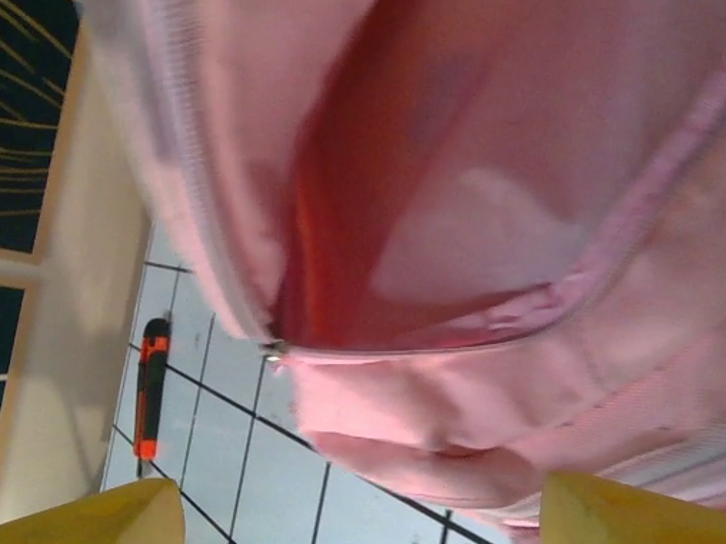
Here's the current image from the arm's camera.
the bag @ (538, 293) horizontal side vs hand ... right
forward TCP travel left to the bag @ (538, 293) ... 10.0 cm
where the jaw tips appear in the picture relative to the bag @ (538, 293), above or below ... below
